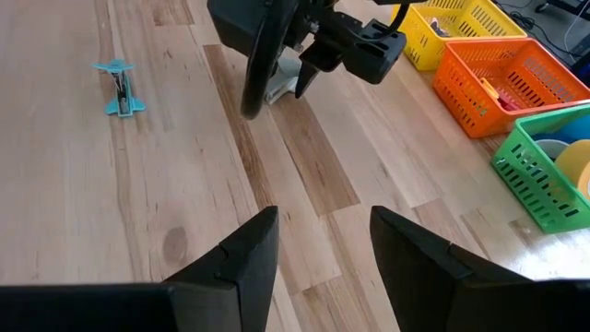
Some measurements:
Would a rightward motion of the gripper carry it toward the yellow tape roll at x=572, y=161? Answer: yes
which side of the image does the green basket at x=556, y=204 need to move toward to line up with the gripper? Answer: left
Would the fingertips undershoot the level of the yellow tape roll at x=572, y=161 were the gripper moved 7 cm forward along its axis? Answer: yes
